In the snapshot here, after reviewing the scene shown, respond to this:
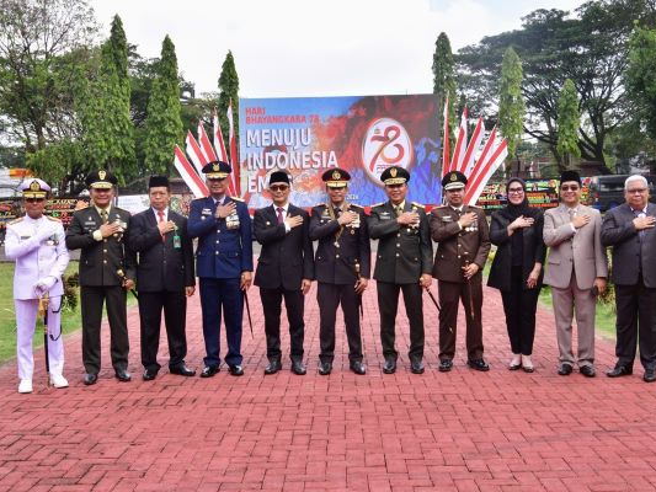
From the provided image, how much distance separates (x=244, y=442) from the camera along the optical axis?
15.2 ft

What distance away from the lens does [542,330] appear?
880 cm

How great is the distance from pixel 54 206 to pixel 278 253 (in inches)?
955

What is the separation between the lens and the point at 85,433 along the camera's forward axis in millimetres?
4870

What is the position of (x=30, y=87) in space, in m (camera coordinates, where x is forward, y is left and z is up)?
(29.35, 11.86, 6.30)

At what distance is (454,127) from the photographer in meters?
40.2

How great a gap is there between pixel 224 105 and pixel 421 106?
837 inches

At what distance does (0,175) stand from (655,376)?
48.2 metres

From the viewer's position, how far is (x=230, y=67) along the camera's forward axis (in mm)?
39182

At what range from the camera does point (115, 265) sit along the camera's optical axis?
6.39 metres

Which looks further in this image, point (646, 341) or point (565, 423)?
point (646, 341)

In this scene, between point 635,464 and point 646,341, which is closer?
point 635,464

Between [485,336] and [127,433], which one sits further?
[485,336]

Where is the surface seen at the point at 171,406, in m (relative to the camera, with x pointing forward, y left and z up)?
(5.52, 1.17, -1.21)

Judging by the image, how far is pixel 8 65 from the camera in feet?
95.4

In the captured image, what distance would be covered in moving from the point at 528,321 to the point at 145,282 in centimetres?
339

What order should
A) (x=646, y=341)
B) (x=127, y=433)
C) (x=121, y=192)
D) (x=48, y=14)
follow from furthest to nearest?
1. (x=121, y=192)
2. (x=48, y=14)
3. (x=646, y=341)
4. (x=127, y=433)

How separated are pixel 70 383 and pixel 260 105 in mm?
15594

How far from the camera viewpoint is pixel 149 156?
125 ft

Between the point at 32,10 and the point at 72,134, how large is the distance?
5335 mm

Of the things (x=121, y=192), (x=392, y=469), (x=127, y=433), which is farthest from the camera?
(x=121, y=192)

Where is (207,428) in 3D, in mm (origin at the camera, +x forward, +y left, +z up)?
(4928, 810, -1227)

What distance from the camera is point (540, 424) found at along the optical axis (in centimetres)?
488
